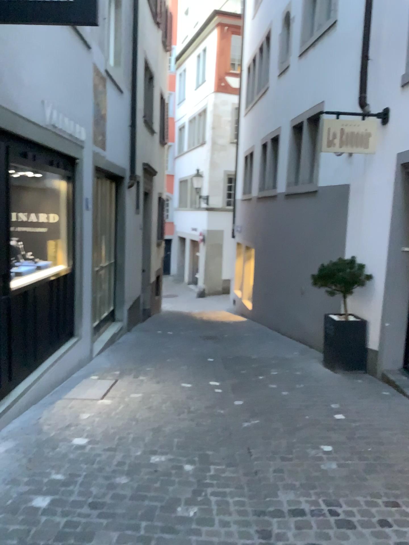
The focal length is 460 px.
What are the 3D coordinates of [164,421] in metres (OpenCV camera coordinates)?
(-0.33, 1.29, 3.80)

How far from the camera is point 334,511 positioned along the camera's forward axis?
251cm

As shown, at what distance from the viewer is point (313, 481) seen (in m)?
2.84

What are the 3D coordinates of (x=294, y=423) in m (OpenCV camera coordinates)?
(0.77, 1.33, 3.87)

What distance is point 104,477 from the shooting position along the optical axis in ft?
9.05

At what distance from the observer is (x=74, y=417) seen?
3.72 m

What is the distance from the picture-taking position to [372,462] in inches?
123

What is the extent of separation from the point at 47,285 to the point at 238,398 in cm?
220

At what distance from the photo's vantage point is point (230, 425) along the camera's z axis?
12.5 ft

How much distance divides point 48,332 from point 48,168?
1627mm

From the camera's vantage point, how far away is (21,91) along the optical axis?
3.57 meters

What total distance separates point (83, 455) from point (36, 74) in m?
3.05

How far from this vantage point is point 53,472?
277cm

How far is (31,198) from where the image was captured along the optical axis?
13.1 feet

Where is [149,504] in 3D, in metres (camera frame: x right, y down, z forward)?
(-0.30, 1.30, 2.49)

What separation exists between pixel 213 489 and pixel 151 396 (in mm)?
1852
